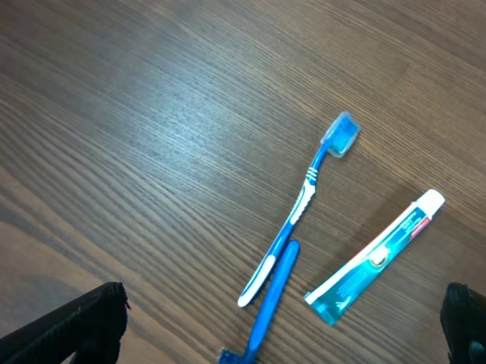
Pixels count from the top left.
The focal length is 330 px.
**From the wrist camera's view, on which side of the gripper, left or right, could another object sit while sharing the toothpaste tube at (338, 292)'s side?**
right

**If the camera were level and pointing due south, would the toothpaste tube at (338, 292) be toward the west or east?**
west

